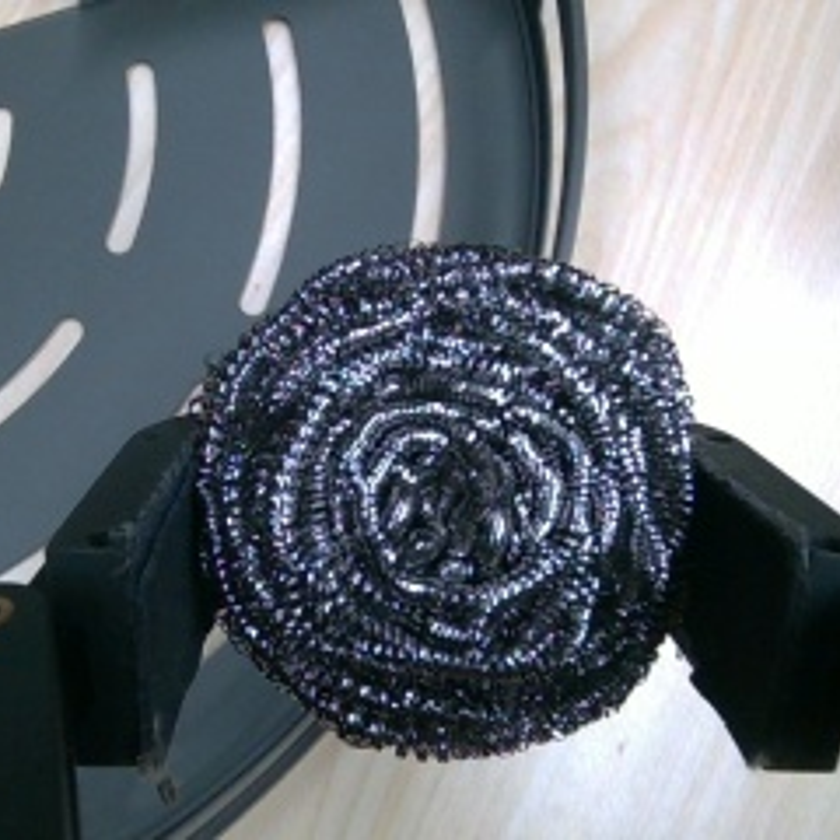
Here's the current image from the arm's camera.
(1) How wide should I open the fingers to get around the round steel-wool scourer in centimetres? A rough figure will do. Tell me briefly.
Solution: Approximately 5 centimetres.
